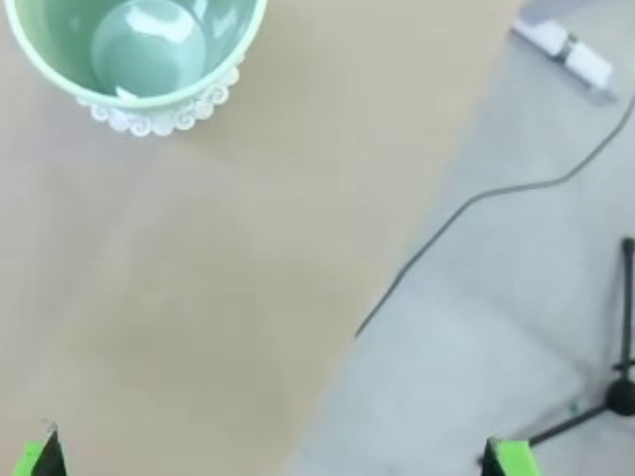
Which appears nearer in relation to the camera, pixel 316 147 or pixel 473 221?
pixel 316 147

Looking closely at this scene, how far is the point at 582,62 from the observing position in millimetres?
1397

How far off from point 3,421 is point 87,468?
5.5 centimetres

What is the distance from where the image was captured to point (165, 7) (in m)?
0.383

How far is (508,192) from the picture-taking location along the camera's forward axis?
1424 millimetres

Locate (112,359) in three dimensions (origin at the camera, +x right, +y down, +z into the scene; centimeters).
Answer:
(-11.2, 6.7, 39.6)

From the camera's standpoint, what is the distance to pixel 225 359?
0.408m

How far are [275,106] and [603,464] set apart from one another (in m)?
1.386

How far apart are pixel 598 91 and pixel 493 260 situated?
1.368 ft

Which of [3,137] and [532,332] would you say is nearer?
[3,137]

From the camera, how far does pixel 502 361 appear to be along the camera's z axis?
144.2 cm

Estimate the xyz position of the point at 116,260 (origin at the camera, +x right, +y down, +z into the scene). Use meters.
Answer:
(-0.108, 0.012, 0.392)

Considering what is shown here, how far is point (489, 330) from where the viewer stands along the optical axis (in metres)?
1.432

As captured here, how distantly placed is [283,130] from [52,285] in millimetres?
151

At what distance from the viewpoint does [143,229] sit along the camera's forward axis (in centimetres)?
39.3

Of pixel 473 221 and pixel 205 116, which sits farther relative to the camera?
pixel 473 221

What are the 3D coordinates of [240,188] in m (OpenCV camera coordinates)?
(-0.041, -0.027, 0.401)

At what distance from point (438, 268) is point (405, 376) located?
0.213 m

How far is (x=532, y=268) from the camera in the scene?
4.733ft

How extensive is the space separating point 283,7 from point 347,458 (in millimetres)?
1139

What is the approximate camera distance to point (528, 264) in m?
1.440
